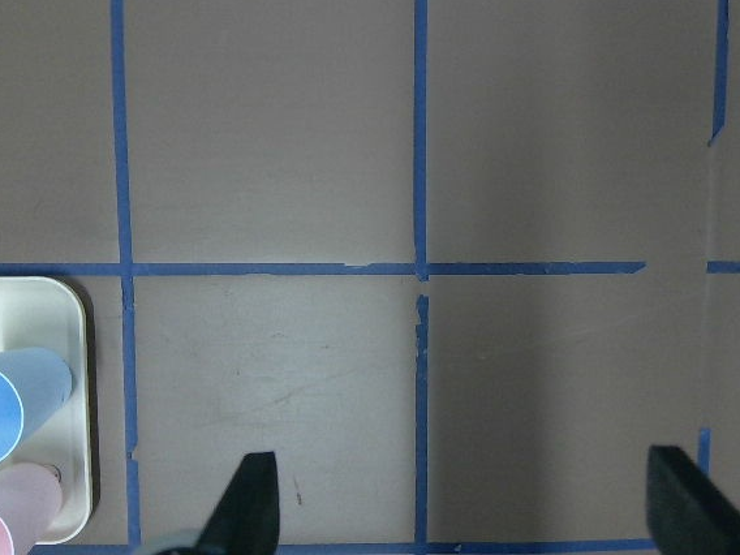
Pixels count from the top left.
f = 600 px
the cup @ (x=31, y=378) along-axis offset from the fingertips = 269 mm
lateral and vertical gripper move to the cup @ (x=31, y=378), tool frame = left by 291 mm, down by 71 mm
